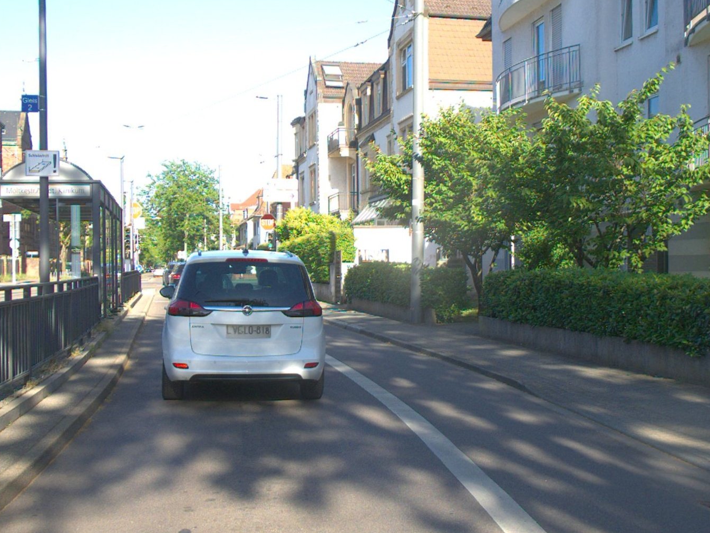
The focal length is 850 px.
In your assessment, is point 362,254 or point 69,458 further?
point 362,254

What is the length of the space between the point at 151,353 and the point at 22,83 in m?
5.57

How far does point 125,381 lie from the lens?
1082 centimetres

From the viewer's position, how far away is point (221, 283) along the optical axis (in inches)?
344

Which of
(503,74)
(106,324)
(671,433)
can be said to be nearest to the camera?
(671,433)

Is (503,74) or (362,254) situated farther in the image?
(362,254)

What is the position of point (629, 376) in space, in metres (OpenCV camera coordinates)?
(3.44, 1.31, 10.81)

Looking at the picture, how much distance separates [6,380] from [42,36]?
14.6ft

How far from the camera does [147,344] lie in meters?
15.9

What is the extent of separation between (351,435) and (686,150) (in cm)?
883

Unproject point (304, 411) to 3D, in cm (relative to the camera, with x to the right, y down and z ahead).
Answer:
(-52, 143, 885)

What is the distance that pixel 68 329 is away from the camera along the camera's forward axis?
10917 mm

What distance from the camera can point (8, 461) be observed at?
5.96m

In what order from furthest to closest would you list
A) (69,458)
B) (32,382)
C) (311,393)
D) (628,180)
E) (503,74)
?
(503,74), (628,180), (311,393), (32,382), (69,458)

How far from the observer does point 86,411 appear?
8.04 meters

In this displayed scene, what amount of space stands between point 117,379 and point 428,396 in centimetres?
385

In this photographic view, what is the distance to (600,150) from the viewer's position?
1482 cm

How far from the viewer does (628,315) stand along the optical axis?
38.9ft

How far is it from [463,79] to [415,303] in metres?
18.2

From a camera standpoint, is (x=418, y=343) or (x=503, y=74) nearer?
(x=418, y=343)

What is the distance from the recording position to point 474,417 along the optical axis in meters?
8.65

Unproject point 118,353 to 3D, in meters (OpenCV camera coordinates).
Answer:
(-3.68, 1.29, 13.19)

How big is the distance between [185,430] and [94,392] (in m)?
1.84
